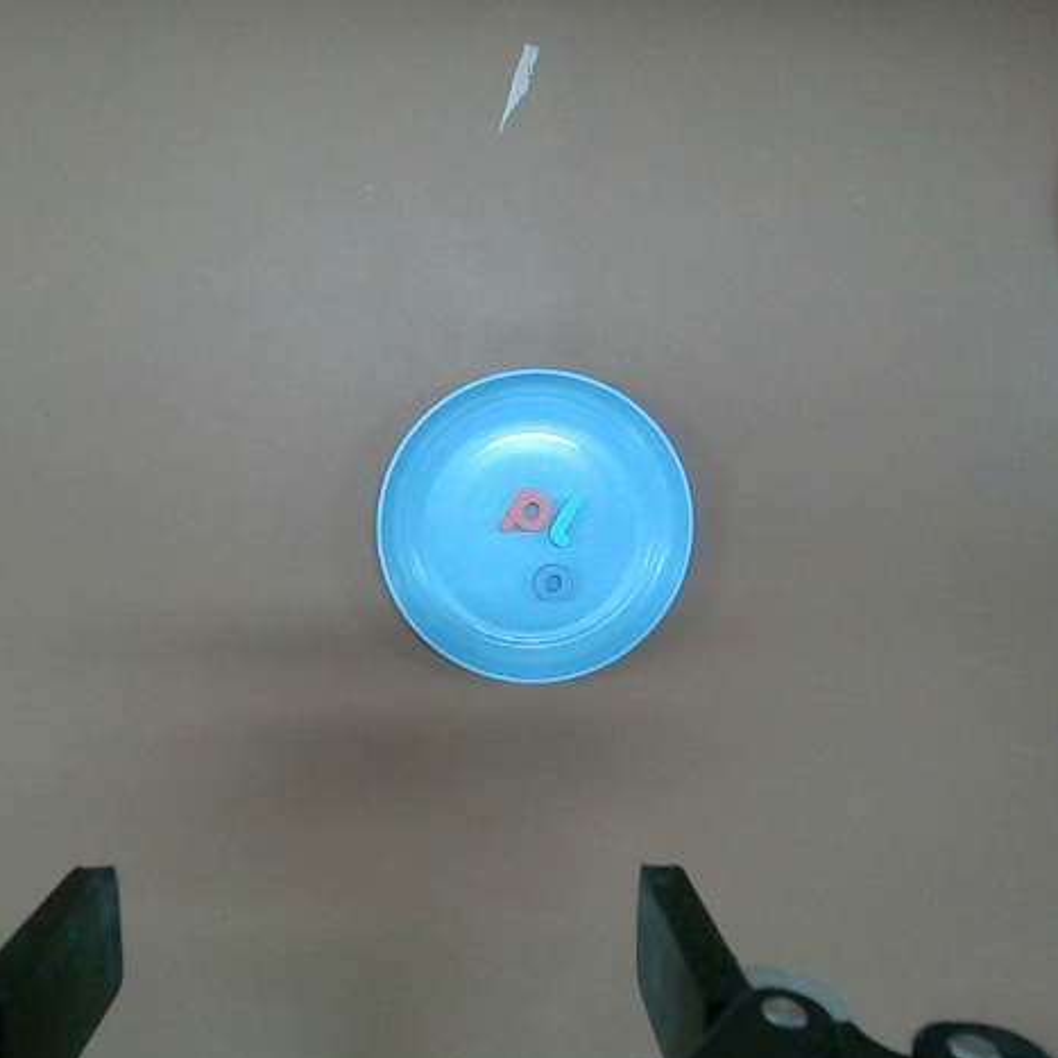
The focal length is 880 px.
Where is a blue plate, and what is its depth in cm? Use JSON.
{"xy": [533, 526], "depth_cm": 56.5}
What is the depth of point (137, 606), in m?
0.579
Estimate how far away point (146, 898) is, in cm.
60.5
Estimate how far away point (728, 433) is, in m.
0.566
